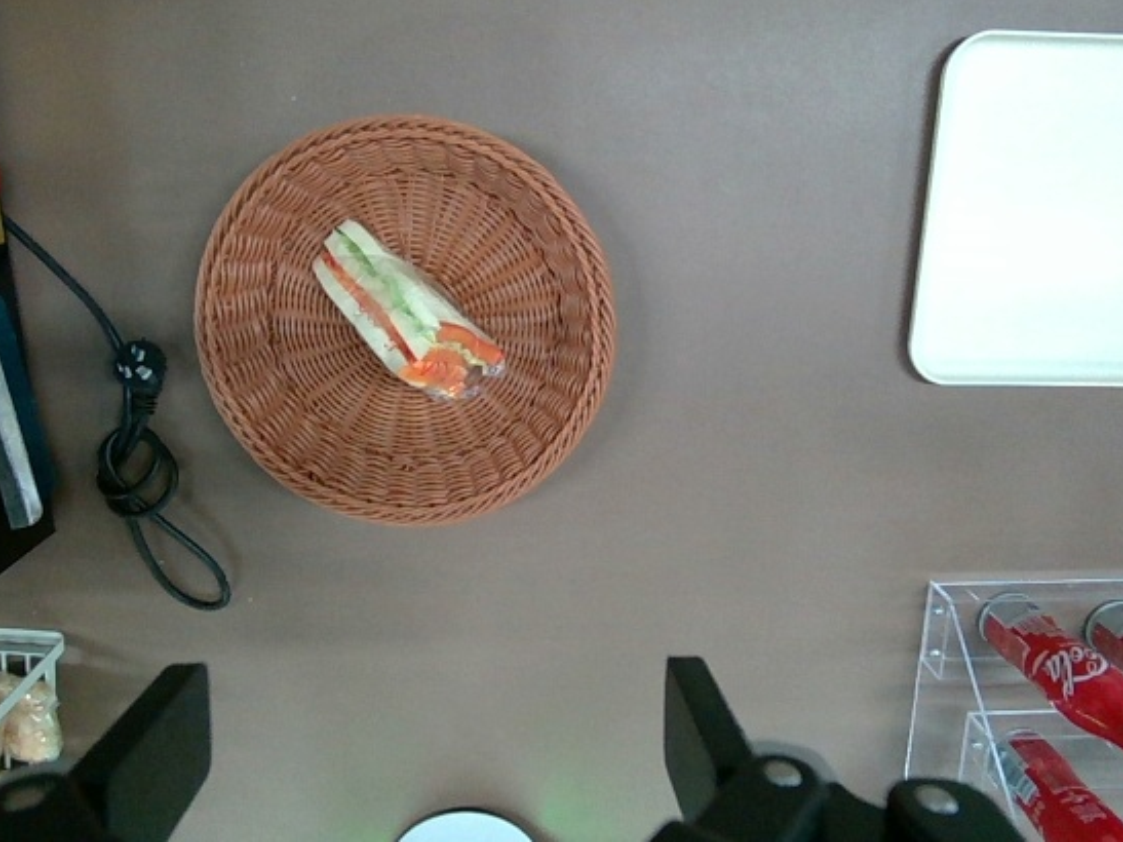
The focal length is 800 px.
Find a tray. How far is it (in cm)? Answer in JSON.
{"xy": [1068, 206], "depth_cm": 61.6}
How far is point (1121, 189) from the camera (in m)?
0.615
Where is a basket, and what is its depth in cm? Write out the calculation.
Location: (282, 393)
Opposite edges: (196, 321), (616, 321)
Size in pixels = 616 - 196 = 420 px
True size ~ 29.6 cm
Distance = focal length * true size / size in pixels = 800 * 29.6 / 420 = 56.4 cm
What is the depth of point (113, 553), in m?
0.641
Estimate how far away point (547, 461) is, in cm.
58.8
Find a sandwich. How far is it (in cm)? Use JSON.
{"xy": [401, 309], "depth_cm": 51.0}
